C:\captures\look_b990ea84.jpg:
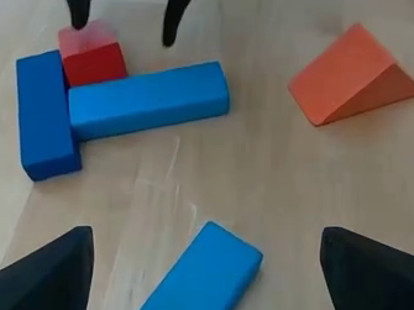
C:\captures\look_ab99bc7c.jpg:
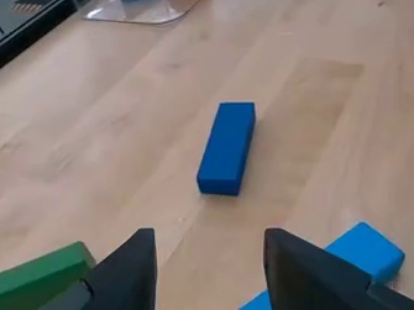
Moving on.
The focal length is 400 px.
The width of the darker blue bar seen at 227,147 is 1.1 inches.
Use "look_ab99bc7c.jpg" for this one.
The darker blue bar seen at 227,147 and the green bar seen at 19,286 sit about 5.6 inches from each other.
